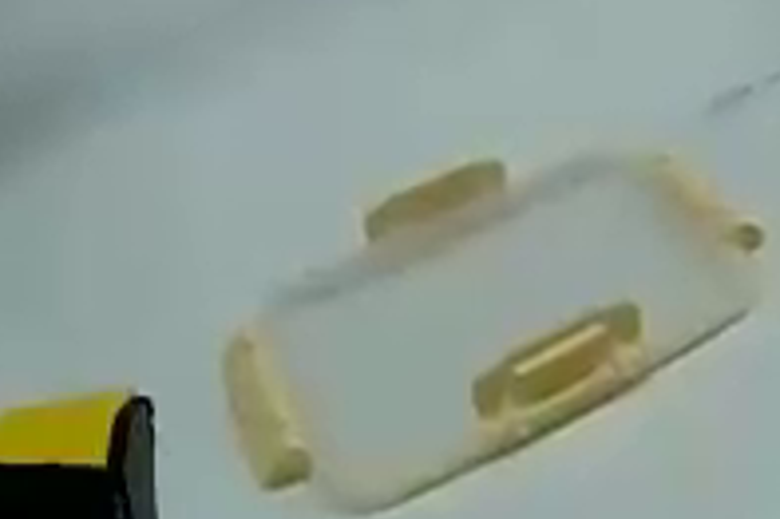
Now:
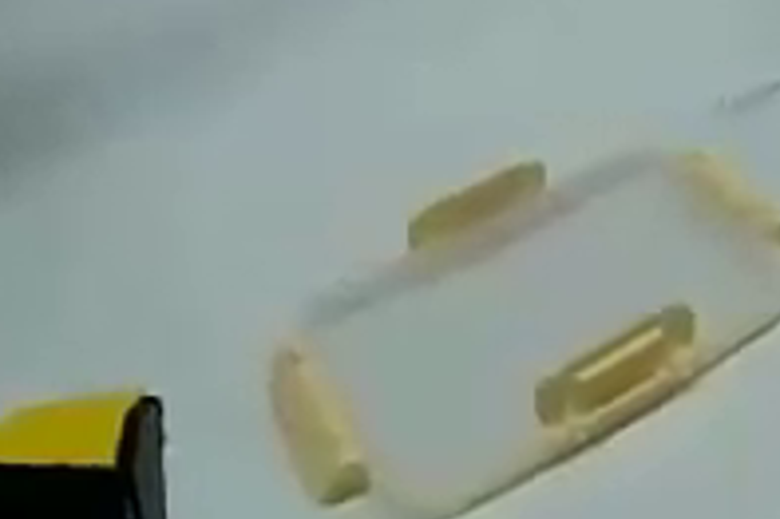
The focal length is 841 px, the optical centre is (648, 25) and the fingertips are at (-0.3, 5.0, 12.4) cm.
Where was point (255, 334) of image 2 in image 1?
[222, 322]
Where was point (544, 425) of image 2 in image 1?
[482, 418]
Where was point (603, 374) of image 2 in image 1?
[542, 368]
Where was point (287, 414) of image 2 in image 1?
[239, 400]
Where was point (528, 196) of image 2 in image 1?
[487, 193]
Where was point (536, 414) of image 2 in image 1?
[474, 406]
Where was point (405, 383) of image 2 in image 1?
[360, 373]
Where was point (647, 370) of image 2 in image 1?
[589, 366]
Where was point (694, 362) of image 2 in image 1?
[642, 360]
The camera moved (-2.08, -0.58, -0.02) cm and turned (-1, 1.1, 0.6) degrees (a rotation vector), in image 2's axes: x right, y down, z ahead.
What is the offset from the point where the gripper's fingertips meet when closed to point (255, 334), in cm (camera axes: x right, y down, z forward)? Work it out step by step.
In image 1: (222, 322)
Lens distortion: too large to triangulate
Estimated depth ≈ 28.5 cm
Right of the camera ≈ -15.3 cm
Down from the camera ≈ 12.0 cm
From the fingertips = (right, down, depth) - fingertips = (-15.3, 12.0, 28.5) - (-0.3, 5.0, 12.4) = (-15.0, 7.0, 16.1) cm
Between the fingers? no
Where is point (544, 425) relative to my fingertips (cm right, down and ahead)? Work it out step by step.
In image 1: (482, 418)
Lens distortion: too large to triangulate
Estimated depth ≈ 23.7 cm
Right of the camera ≈ -3.2 cm
Down from the camera ≈ 12.3 cm
From the fingertips = (right, down, depth) - fingertips = (-3.2, 12.3, 23.7) - (-0.3, 5.0, 12.4) = (-2.9, 7.3, 11.3) cm
Between the fingers? no
